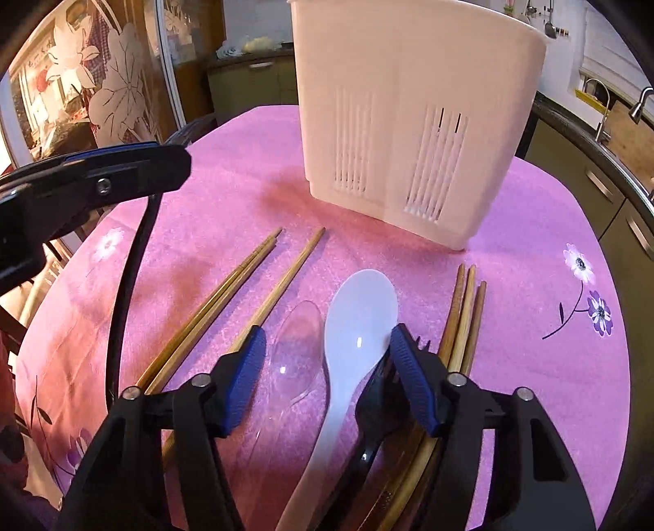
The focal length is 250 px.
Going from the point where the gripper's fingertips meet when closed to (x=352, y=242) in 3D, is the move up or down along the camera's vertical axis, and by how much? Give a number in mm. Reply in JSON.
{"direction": "up", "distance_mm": 54}

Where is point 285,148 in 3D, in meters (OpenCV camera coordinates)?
(-0.045, -0.136, 0.257)

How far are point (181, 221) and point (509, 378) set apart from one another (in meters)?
0.259

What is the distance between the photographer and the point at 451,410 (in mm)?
62

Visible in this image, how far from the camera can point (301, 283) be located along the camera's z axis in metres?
0.145

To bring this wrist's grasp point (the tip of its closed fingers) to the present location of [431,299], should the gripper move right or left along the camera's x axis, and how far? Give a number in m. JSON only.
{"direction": "right", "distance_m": 0.061}

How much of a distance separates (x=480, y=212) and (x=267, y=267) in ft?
0.446

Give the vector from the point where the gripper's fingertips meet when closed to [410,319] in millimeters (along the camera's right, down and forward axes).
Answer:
(45, -9, 1)

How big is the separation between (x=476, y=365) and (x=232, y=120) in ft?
1.463

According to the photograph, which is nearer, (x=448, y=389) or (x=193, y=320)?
(x=448, y=389)

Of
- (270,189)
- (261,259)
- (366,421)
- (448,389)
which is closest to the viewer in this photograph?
(448,389)

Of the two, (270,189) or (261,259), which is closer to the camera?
(261,259)

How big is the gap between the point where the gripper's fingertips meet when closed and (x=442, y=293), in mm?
73

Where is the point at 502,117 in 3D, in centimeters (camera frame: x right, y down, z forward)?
(8.2, -7.0, 7.8)

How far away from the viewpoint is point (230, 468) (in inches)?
3.24

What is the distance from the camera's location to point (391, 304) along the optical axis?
13.2 cm

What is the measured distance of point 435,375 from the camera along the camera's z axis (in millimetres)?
76

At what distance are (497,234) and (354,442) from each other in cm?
18.5

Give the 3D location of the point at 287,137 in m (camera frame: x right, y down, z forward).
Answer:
(-0.046, -0.163, 0.277)

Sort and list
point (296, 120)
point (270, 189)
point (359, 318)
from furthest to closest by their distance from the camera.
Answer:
point (296, 120) → point (270, 189) → point (359, 318)

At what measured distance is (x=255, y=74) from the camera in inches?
40.88

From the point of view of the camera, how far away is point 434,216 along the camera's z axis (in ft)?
0.477

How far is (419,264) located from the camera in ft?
0.503

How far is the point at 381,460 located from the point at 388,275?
10.3 cm

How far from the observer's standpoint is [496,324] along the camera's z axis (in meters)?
0.125

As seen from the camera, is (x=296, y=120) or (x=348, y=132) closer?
(x=348, y=132)

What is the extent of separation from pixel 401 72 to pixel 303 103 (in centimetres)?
6.5
